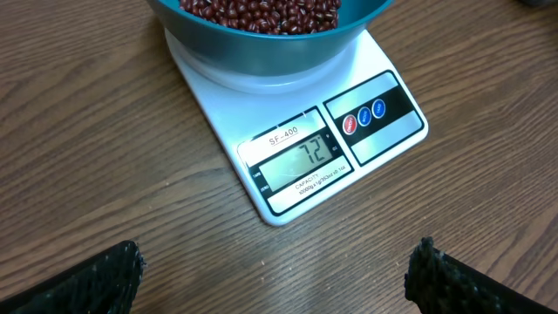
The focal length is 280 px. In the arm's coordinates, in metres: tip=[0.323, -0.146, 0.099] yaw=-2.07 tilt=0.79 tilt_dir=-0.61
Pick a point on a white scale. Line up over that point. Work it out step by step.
White scale: at (312, 126)
Going straight down, the gripper lands at: (261, 255)
Offset right in the image ≈ 0.033 m
Offset up in the image ≈ 0.090 m
Image right, in the arm's axes = (cos(yaw), sin(yaw)) = (cos(-2.07), sin(-2.07)) = (-0.479, -0.878)
Image up, in the arm's axes = (-sin(yaw), cos(yaw)) = (0.878, -0.479)
Move = offset right * image right + offset up * image up = 0.033 * (-0.479, -0.878) + 0.090 * (0.878, -0.479) = (0.063, -0.072) m
Target = tip + move = (0.323, -0.146) + (0.063, -0.072) = (0.386, -0.218) m
Distance to move = sqrt(0.063^2 + (-0.072)^2) = 0.096 m
Lined up before moving (within 0.02 m)? 0.096 >= 0.02, so no
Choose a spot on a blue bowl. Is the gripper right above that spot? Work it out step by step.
Blue bowl: at (247, 52)
Going straight down, the gripper lands at: (261, 255)
Offset right in the image ≈ -0.015 m
Offset up in the image ≈ 0.098 m
Image right, in the arm's axes = (cos(yaw), sin(yaw)) = (cos(-2.07), sin(-2.07)) = (-0.479, -0.878)
Image up, in the arm's axes = (-sin(yaw), cos(yaw)) = (0.878, -0.479)
Move = offset right * image right + offset up * image up = -0.015 * (-0.479, -0.878) + 0.098 * (0.878, -0.479) = (0.093, -0.034) m
Target = tip + move = (0.323, -0.146) + (0.093, -0.034) = (0.416, -0.180) m
Distance to move = sqrt(0.093^2 + (-0.034)^2) = 0.099 m
Lined up (within 0.02 m)? 0.099 >= 0.02, so no
